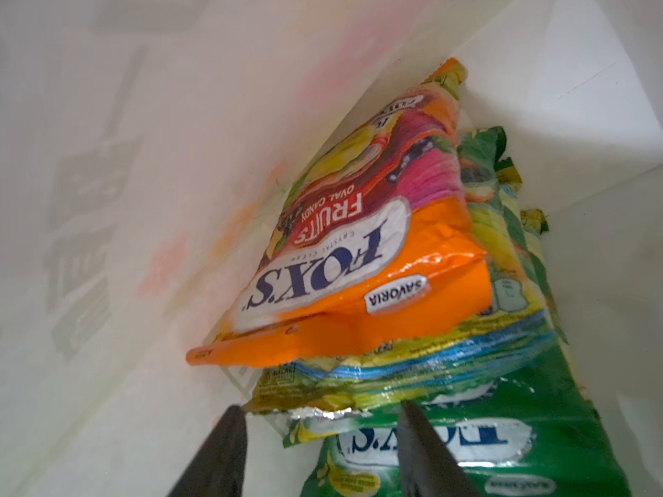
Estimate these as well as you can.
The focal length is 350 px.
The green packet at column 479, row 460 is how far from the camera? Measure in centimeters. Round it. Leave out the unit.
15
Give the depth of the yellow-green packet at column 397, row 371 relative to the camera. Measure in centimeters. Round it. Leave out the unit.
14
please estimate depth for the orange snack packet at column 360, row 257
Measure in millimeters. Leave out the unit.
143
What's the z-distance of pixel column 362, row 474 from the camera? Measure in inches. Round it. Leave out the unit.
7
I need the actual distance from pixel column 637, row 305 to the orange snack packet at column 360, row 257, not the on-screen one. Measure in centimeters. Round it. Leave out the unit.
14
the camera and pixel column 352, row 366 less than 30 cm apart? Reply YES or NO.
YES
